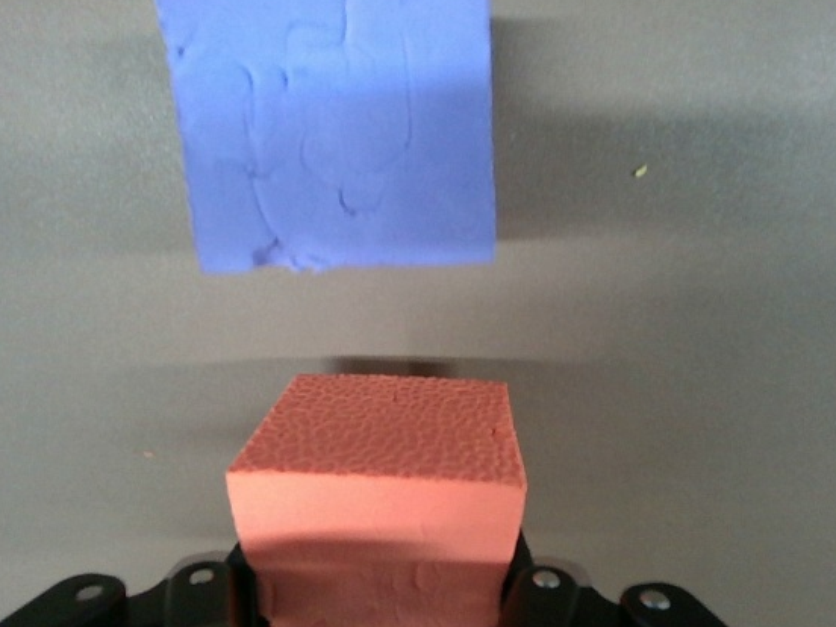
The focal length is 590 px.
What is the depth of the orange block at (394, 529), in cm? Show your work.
Real size: about 5.7 cm
Endpoints: (237, 529), (518, 529)
Size in pixels = 518 - 237 = 281 px
Depth = focal length * real size / size in pixels = 590 * 5.7 / 281 = 12.0 cm
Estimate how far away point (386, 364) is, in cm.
18.9
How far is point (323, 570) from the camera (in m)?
0.121
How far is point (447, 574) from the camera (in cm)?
12.1
